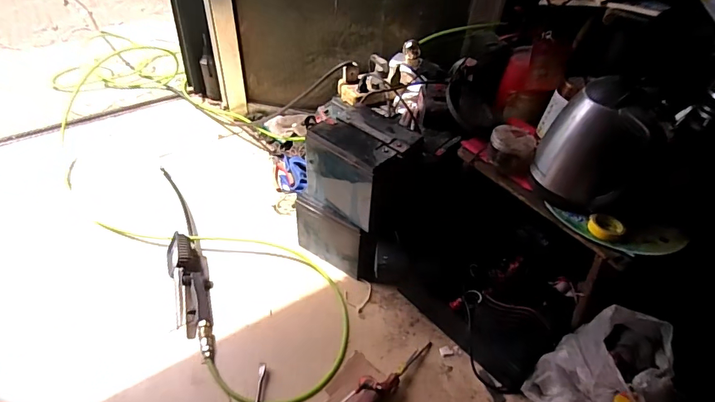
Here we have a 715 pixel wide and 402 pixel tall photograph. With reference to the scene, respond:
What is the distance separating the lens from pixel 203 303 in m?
0.94

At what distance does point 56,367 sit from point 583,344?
135.8cm

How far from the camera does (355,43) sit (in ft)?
4.14

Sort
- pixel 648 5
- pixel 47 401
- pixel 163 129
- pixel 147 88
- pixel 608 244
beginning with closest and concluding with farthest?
pixel 608 244 < pixel 648 5 < pixel 47 401 < pixel 163 129 < pixel 147 88

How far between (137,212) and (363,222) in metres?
0.73

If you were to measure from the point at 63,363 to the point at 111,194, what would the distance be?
50.2 cm

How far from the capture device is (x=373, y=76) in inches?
40.98

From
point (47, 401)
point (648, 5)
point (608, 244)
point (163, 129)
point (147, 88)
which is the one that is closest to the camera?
point (608, 244)

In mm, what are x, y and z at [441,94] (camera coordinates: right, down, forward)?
(186, -237, 979)

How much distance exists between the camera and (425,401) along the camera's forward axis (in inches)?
33.25

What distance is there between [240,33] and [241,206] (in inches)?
20.68

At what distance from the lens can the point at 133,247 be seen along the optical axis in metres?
1.36

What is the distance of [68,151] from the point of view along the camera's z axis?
1322 millimetres

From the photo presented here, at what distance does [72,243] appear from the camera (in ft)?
4.19

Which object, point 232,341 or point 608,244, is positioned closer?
point 608,244

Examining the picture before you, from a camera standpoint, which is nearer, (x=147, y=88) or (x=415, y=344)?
(x=415, y=344)

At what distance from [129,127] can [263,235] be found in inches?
27.88

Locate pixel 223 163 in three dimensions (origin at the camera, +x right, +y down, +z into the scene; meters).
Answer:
(-0.407, -0.113, 1.341)

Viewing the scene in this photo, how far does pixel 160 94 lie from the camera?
169.7 cm

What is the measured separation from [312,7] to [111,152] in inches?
29.37

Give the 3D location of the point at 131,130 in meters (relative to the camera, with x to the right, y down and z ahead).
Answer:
(-0.751, -0.234, 1.461)

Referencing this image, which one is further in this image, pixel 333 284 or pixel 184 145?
pixel 184 145

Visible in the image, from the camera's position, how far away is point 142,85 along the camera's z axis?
1.74 meters
